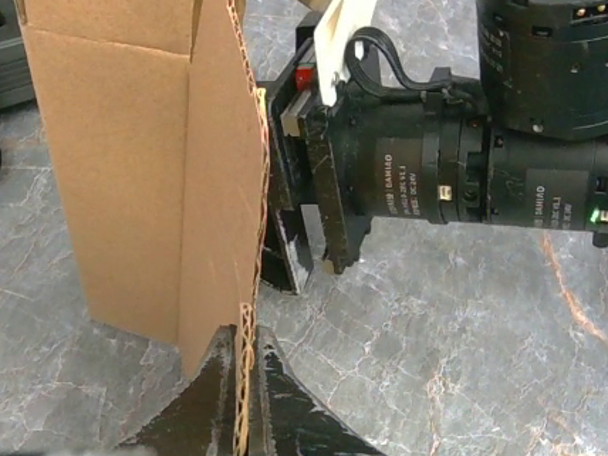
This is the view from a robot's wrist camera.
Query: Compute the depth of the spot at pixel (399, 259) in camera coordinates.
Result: ~37.0 cm.
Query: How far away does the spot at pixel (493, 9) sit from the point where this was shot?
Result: ~18.8 cm.
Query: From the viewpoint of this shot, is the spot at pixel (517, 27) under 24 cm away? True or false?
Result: True.
